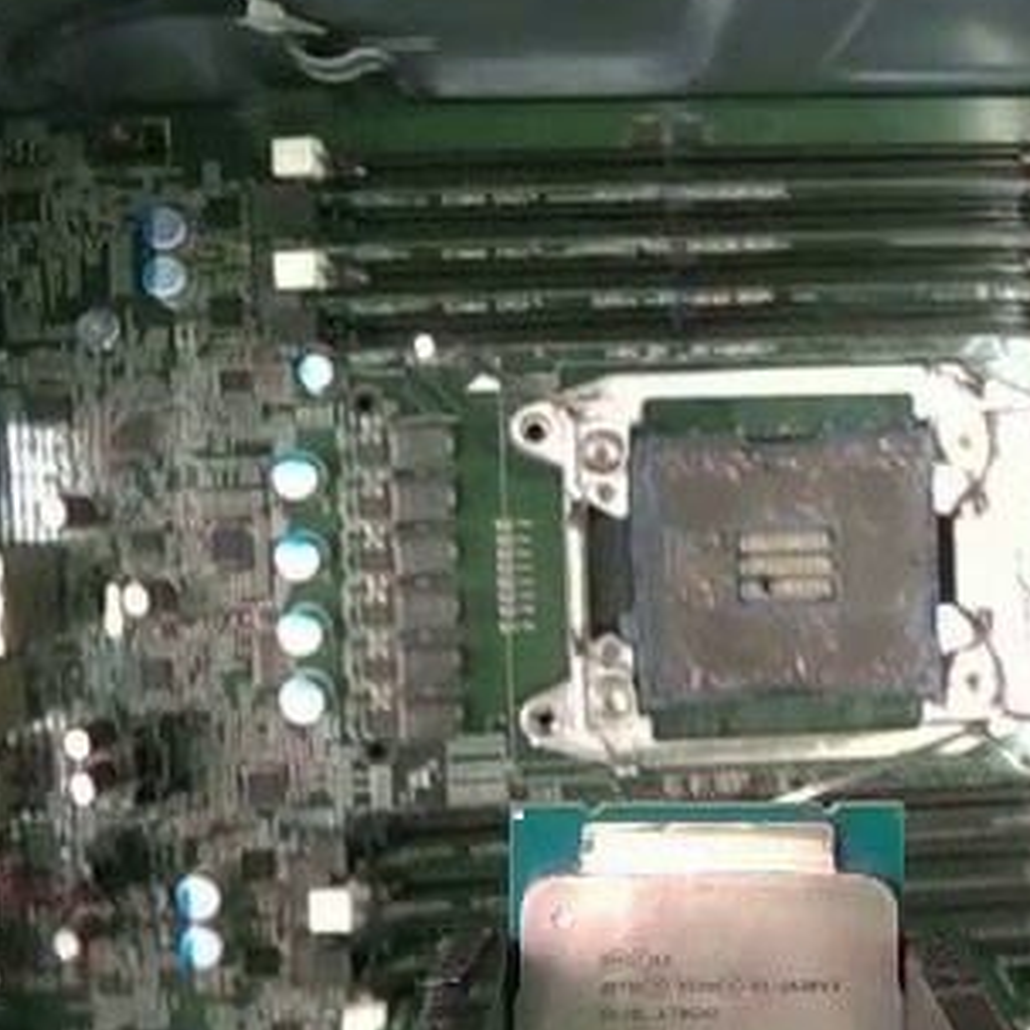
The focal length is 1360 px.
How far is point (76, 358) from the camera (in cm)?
25.3
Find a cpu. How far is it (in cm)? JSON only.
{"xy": [705, 1001], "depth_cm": 14.9}
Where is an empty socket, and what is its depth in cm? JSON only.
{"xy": [776, 559], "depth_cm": 25.9}
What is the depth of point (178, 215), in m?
0.25
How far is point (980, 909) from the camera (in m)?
0.26
